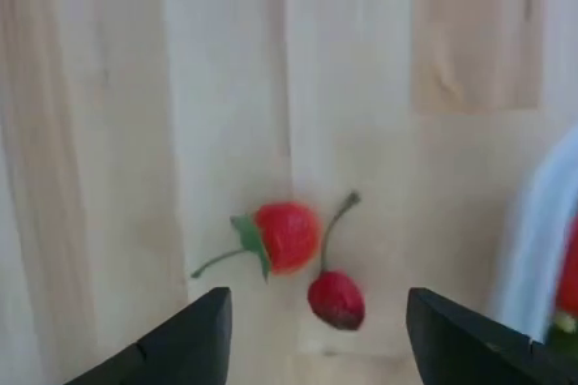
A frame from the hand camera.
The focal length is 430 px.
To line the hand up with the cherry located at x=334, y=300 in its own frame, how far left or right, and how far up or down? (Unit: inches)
0.2in right, 0.8in down
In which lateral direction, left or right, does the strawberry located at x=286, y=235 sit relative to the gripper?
Left
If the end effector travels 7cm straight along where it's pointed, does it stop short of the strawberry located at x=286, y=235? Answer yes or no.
No
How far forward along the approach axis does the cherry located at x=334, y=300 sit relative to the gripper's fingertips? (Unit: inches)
About 1.5in
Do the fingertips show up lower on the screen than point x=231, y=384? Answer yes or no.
No
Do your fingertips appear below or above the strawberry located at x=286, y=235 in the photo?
Below
